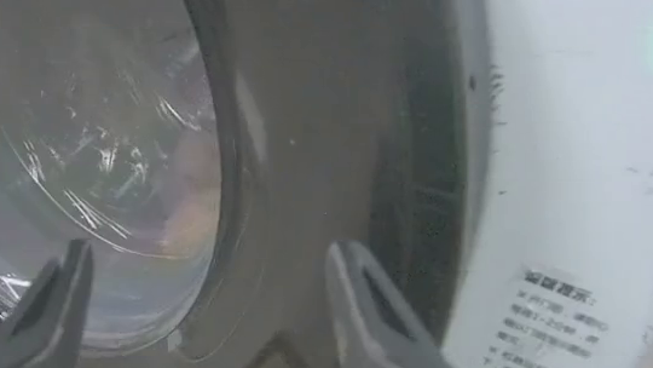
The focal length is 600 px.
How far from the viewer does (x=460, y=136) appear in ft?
0.556

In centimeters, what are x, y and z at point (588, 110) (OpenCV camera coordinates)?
(7.5, -2.1, 19.5)

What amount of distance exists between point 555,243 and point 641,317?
35 millimetres

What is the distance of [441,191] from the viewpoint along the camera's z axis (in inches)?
6.85

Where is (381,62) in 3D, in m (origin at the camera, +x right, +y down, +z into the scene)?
(0.014, -0.032, 0.168)

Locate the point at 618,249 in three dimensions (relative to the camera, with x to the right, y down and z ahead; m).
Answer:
(0.089, 0.021, 0.206)

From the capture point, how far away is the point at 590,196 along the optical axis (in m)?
0.203

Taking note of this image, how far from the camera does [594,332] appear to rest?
218mm

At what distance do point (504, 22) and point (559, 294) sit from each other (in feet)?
0.303

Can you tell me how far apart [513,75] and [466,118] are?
0.130 feet

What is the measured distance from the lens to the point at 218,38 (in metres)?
0.196

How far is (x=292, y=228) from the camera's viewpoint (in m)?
0.197

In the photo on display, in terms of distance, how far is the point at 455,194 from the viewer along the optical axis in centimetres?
17.4

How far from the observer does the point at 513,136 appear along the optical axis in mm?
206

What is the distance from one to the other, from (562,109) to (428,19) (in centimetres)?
6.1

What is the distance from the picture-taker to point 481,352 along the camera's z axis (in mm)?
237

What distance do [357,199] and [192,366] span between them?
0.397 feet

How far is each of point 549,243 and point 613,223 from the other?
19mm
